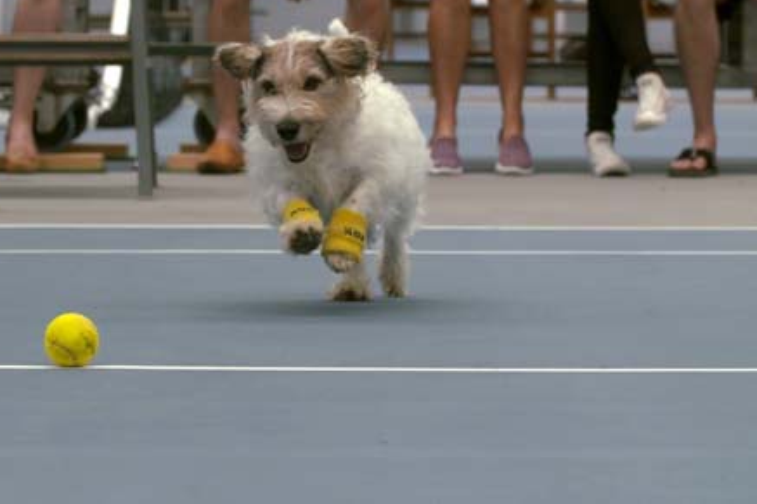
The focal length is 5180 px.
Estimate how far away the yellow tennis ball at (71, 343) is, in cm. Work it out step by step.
Opposite edges: (42, 339), (99, 339)
Physical size: about 10.7 cm
Size in the image = 99 - 42 = 57 px
Distance from the camera = focal length * physical size / size in the image = 5180 * 10.7 / 57 = 972.4 cm
